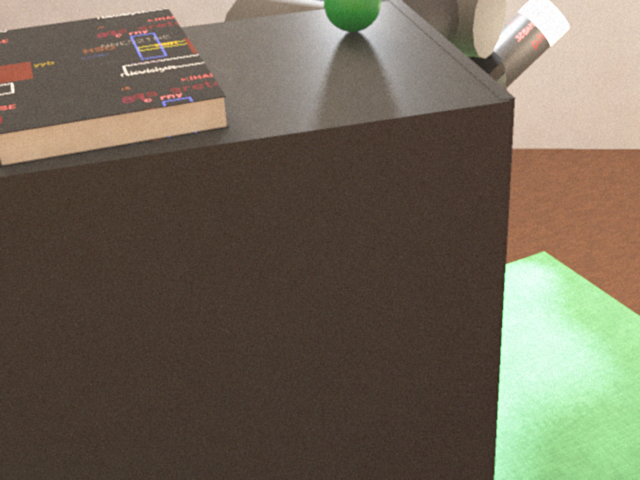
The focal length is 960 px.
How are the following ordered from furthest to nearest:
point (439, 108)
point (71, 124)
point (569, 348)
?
point (569, 348)
point (439, 108)
point (71, 124)

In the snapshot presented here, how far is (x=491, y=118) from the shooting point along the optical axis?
724mm

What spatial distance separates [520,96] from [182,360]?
3385 millimetres

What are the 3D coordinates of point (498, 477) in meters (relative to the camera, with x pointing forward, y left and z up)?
(1.152, -0.215, -0.286)

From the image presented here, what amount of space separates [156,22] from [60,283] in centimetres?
27.5

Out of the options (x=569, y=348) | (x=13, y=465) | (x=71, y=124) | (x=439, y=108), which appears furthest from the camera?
(x=569, y=348)

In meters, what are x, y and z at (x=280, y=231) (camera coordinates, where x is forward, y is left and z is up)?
(0.727, 0.030, 0.006)

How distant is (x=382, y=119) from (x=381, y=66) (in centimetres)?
11.1

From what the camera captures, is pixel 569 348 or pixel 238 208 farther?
pixel 569 348

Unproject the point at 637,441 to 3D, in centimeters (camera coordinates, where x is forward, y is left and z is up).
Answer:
(119.2, -39.6, -25.1)

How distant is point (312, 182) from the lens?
0.713 m

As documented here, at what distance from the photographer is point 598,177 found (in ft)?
12.450

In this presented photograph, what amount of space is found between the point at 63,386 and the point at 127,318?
0.255ft

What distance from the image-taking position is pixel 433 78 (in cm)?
76.9

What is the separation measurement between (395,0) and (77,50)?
0.331 m

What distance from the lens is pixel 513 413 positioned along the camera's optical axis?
49.18 inches

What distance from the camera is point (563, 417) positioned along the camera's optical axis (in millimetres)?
1238

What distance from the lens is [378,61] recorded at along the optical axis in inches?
31.88

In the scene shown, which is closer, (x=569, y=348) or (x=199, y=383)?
(x=199, y=383)

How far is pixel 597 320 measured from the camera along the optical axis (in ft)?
4.647

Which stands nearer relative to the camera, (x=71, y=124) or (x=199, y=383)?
(x=71, y=124)

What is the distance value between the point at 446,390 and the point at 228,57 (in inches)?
13.81

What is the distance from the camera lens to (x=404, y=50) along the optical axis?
2.724ft
